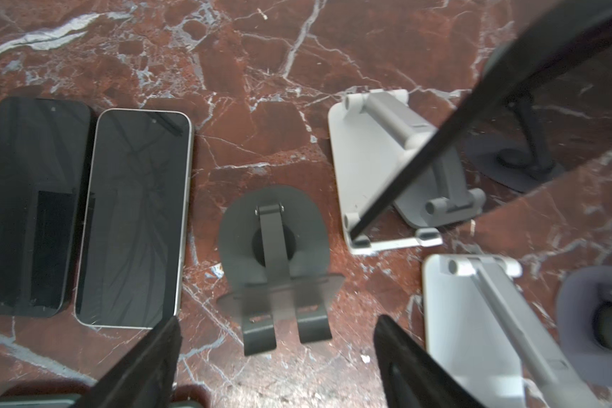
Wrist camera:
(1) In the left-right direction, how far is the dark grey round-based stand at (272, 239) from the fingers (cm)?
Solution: left 0.3cm
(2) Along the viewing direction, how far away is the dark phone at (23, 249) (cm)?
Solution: around 16.8cm
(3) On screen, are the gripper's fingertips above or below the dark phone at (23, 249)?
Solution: below
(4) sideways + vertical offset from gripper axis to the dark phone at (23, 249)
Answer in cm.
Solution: left 17.9cm, then down 2.1cm
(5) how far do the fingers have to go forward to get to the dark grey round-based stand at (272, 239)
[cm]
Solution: around 7.0cm
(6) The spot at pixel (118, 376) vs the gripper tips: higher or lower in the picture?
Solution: lower
